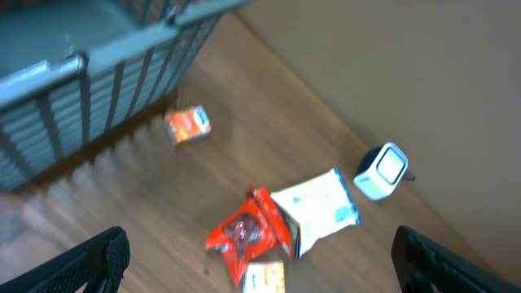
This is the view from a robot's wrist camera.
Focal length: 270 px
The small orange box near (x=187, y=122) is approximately 7.7 centimeters in width.
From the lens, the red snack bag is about 45.1 centimeters away.
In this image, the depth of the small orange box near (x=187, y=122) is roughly 48.7 centimeters.
